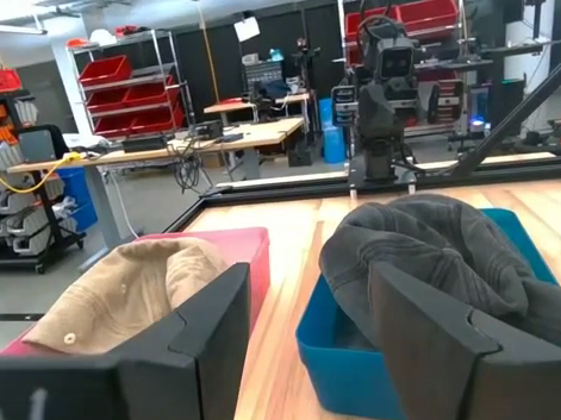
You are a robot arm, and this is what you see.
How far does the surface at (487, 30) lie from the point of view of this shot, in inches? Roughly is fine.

135

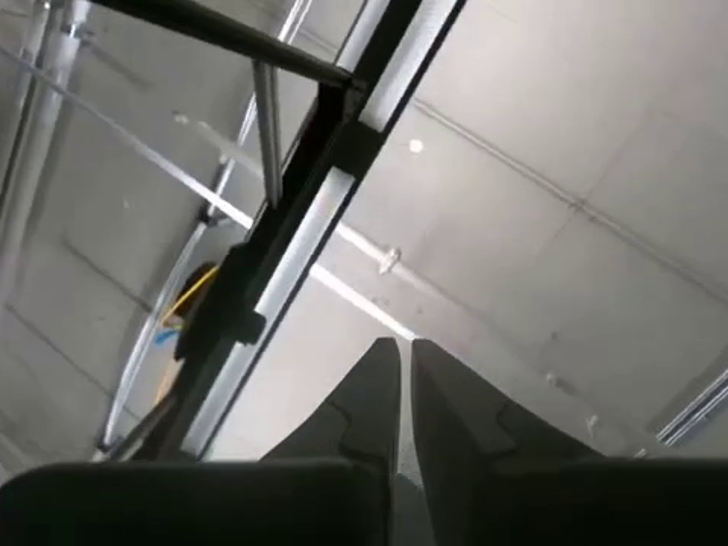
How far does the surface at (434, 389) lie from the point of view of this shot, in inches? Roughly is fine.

3

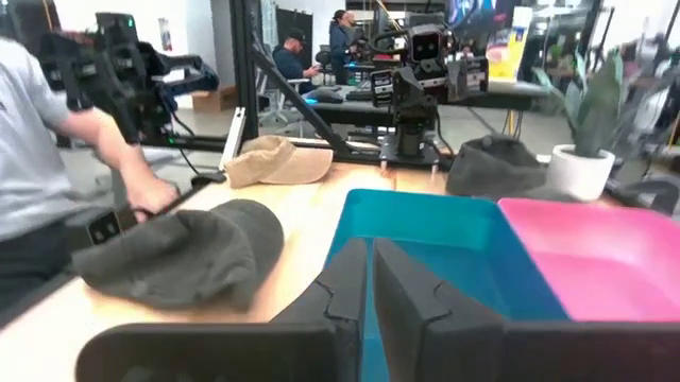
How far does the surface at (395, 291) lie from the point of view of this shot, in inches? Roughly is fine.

3

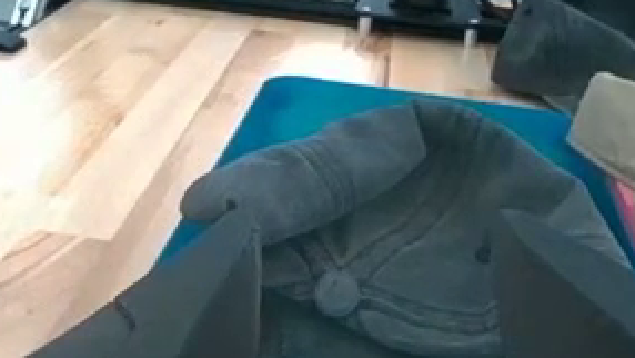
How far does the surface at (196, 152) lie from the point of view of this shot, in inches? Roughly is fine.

19

